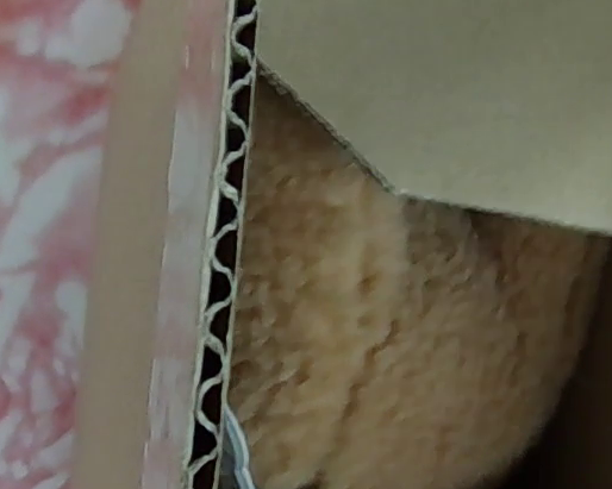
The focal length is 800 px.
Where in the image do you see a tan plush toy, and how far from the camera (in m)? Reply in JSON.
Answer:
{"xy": [403, 367], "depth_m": 0.182}

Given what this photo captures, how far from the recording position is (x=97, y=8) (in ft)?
1.353

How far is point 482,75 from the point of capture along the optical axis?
6.04 inches

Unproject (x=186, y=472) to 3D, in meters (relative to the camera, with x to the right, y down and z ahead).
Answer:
(-0.010, 0.020, 0.069)

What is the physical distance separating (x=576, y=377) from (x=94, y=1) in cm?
32.1

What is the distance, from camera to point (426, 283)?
0.183m

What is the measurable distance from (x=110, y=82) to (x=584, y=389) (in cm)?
28.8

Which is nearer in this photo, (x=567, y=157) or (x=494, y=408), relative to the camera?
(x=567, y=157)

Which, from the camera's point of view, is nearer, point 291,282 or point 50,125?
point 291,282

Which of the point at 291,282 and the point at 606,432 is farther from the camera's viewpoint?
the point at 606,432

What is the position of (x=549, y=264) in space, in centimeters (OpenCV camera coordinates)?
(6.3, 0.5, 19.9)

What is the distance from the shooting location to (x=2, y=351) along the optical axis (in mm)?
348

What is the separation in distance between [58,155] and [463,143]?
0.280 m

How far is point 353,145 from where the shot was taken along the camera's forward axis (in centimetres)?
14.1

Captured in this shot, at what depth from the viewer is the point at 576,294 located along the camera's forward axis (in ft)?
0.673

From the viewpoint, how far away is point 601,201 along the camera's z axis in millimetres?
158

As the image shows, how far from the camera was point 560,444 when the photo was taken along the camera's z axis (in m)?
0.220

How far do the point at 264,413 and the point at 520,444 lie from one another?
0.075 m
